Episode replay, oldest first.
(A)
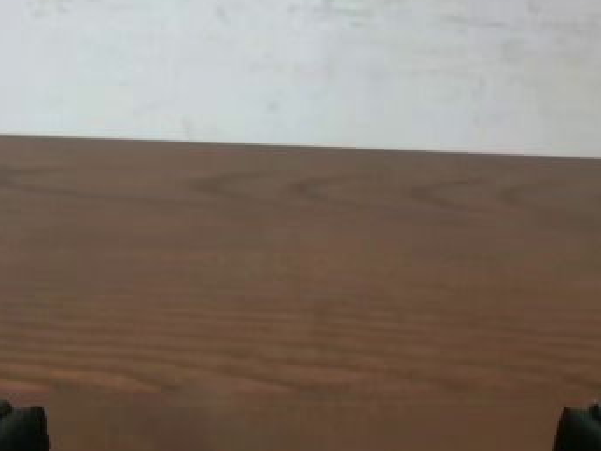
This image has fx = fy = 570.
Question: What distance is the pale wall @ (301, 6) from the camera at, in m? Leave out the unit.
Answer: 0.552

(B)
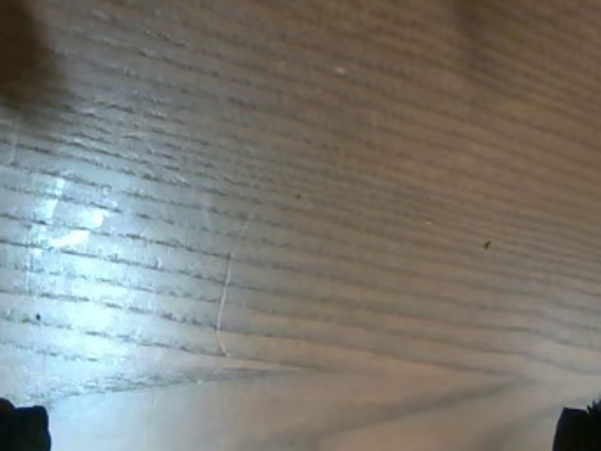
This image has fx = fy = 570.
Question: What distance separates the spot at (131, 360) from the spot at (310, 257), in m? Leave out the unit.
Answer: 0.060

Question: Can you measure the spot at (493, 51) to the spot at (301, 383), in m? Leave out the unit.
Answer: 0.120

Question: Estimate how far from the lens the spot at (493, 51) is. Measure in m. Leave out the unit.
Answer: 0.151

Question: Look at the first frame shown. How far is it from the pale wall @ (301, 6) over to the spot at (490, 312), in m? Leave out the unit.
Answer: 0.341

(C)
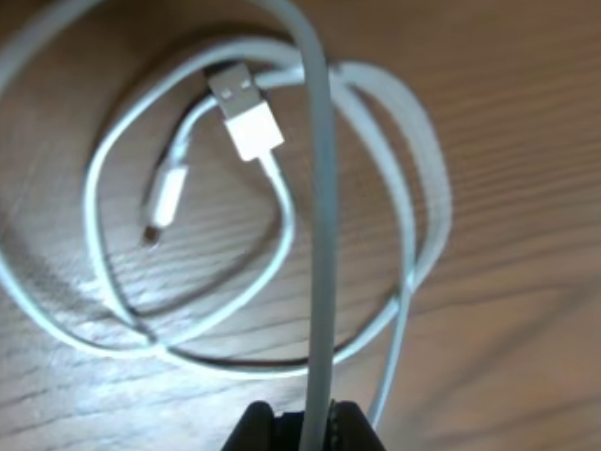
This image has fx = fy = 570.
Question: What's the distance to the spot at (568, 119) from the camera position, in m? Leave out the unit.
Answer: 0.204

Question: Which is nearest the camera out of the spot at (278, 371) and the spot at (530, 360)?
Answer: spot at (278, 371)

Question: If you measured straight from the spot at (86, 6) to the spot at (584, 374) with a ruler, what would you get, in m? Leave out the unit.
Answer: 0.243

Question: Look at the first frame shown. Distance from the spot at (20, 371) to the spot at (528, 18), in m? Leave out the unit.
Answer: 0.546

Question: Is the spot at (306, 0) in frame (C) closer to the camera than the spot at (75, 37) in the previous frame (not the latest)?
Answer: No.

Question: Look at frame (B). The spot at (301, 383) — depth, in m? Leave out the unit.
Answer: 0.193

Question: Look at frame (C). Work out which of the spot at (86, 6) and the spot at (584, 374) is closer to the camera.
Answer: spot at (86, 6)

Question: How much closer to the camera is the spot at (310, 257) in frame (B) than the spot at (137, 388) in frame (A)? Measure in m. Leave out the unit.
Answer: 0.151

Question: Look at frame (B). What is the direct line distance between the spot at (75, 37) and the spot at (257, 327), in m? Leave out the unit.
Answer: 0.096

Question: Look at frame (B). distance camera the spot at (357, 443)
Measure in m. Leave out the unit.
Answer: 0.220

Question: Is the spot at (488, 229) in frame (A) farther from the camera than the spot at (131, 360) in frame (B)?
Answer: Yes.

